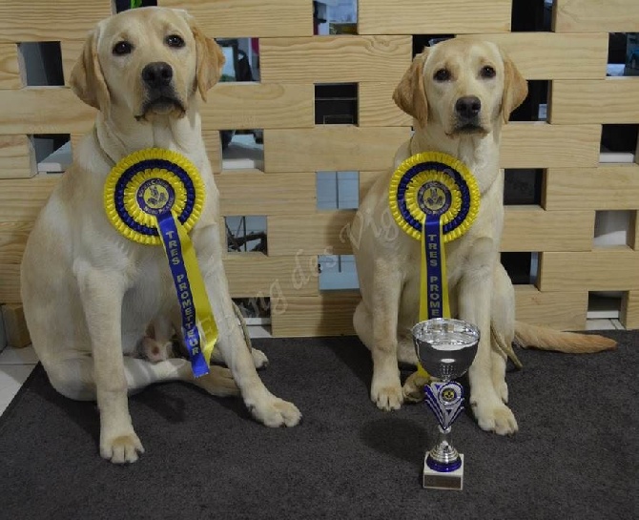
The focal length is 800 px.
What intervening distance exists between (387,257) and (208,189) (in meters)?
0.62

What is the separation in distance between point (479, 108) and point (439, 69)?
19 centimetres

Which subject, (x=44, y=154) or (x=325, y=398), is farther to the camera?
(x=44, y=154)

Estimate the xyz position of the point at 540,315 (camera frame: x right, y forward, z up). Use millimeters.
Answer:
(895, 3244, -224)

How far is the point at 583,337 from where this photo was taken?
9.80ft

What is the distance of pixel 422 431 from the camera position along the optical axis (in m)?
2.50

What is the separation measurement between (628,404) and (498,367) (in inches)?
17.2

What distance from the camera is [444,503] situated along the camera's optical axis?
7.06ft

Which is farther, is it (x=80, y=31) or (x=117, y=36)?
(x=80, y=31)

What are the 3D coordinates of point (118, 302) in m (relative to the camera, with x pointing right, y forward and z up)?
(-0.61, 2.42, -0.13)

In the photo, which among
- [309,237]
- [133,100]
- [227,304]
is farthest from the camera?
[309,237]

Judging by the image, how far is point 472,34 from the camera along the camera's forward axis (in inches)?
113

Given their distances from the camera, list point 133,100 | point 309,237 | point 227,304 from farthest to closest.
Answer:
point 309,237
point 227,304
point 133,100

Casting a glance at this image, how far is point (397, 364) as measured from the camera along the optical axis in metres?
2.73

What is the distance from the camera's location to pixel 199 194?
2.46m

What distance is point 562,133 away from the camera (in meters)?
3.00

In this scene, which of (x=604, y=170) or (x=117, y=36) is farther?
(x=604, y=170)

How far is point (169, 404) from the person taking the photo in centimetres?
274

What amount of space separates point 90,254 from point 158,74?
0.58 metres

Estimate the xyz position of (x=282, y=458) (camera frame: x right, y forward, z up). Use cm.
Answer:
(-11, 240, -59)

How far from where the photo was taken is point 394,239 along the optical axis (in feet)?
8.53

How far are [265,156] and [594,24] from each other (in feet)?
4.23

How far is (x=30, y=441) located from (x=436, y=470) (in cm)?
128
